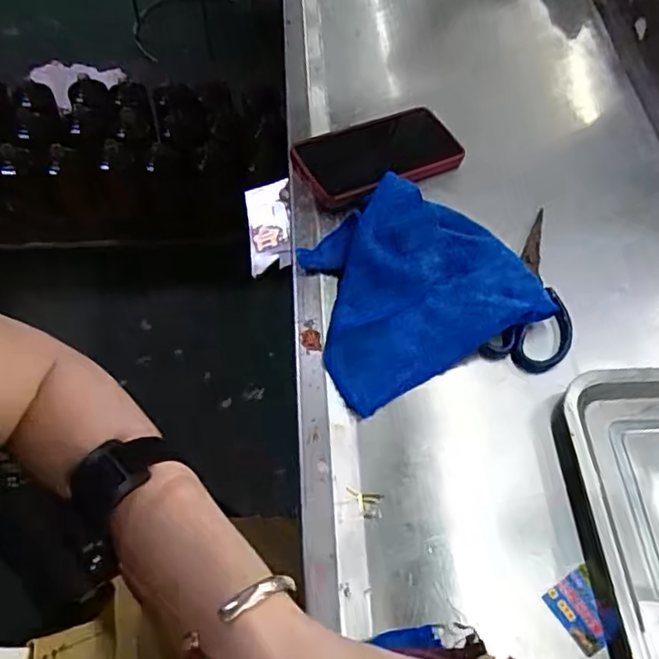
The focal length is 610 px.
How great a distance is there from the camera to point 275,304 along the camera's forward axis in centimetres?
129.9

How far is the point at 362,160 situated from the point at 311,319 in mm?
212

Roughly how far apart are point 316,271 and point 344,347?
7.8 cm

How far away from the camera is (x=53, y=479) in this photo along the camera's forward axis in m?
0.333

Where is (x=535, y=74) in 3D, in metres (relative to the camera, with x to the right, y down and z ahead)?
(0.279, -0.344, 0.828)

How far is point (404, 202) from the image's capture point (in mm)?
561

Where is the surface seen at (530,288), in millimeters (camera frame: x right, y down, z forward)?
(173, -35, 528)

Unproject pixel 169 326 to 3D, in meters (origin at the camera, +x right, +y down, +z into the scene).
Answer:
(-0.329, -0.006, 1.258)

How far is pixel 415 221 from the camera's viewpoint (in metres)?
0.550

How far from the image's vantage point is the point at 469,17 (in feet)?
3.626

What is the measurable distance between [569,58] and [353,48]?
0.958ft

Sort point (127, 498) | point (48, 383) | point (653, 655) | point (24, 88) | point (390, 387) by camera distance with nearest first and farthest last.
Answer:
point (127, 498), point (48, 383), point (653, 655), point (390, 387), point (24, 88)

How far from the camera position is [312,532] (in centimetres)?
42.2

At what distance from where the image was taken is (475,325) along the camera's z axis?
20.08 inches

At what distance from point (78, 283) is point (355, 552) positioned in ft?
3.260

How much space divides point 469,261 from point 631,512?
0.236 meters

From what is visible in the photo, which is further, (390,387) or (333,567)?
(390,387)

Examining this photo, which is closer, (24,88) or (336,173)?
(336,173)

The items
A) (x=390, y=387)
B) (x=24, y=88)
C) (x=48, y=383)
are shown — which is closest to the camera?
(x=48, y=383)

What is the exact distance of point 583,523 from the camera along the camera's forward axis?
0.450 meters

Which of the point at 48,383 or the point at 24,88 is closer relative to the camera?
the point at 48,383

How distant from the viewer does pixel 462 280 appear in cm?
53.2

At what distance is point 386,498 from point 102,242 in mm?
1005
